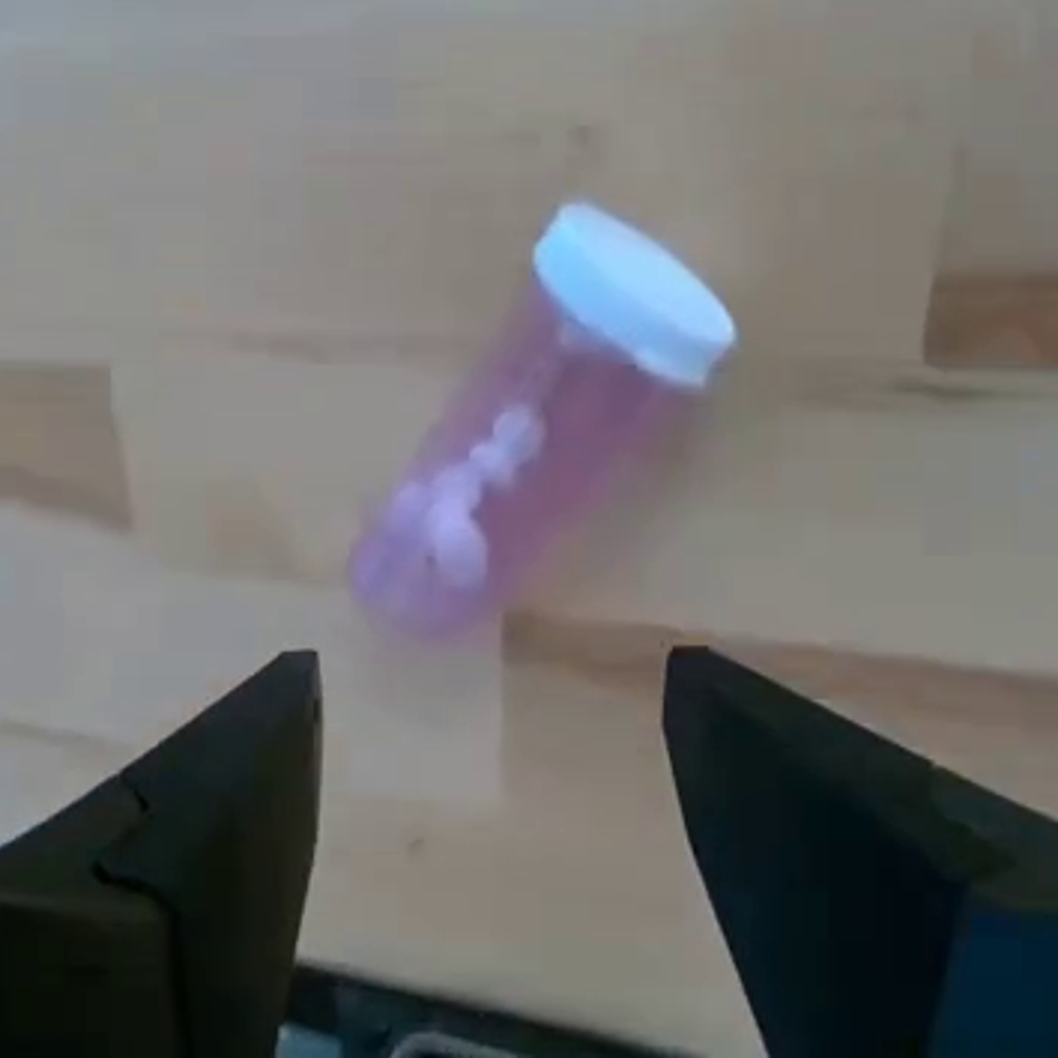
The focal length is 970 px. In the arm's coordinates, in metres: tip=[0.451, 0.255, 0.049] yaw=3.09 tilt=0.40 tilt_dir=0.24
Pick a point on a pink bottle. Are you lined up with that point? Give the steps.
Pink bottle: pixel (524, 431)
Where the gripper would land: (601, 509)
Offset right in the image ≈ -0.013 m
Offset up in the image ≈ 0.011 m
Image right, in the arm's axes = (cos(yaw), sin(yaw)) = (cos(3.09), sin(3.09)) = (-0.999, 0.052)
Image up, in the arm's axes = (-sin(yaw), cos(yaw)) = (-0.052, -0.999)
Move = offset right × image right + offset up × image up = -0.013 × (-0.999, 0.052) + 0.011 × (-0.052, -0.999) = (0.012, -0.012) m
New position = tip + move = (0.451, 0.255) + (0.012, -0.012) = (0.463, 0.243) m
Distance to move = √(0.012² + (-0.012)²) = 0.017 m
Lined up (within 0.02 m)? 0.017 < 0.02, so yes
